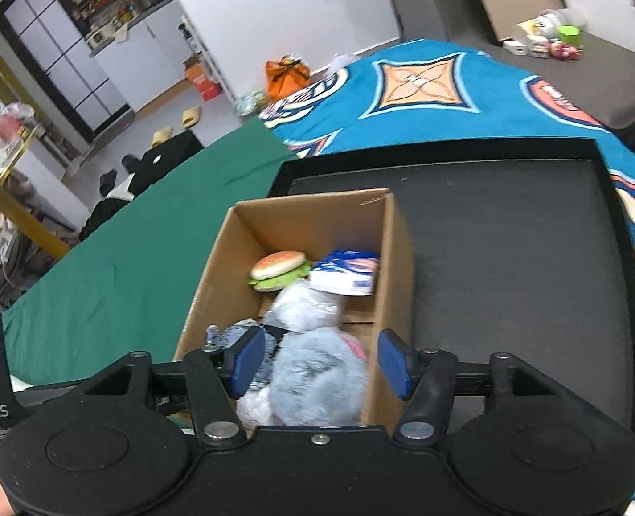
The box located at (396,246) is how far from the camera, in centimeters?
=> Approx. 23.1 centimeters.
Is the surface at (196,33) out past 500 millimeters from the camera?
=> Yes.
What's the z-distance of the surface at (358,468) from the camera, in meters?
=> Approx. 0.048 meters.
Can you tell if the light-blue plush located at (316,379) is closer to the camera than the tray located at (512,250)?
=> Yes.
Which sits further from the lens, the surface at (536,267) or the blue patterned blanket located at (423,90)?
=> The blue patterned blanket located at (423,90).
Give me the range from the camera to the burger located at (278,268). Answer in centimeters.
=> Approx. 30.3 centimeters.
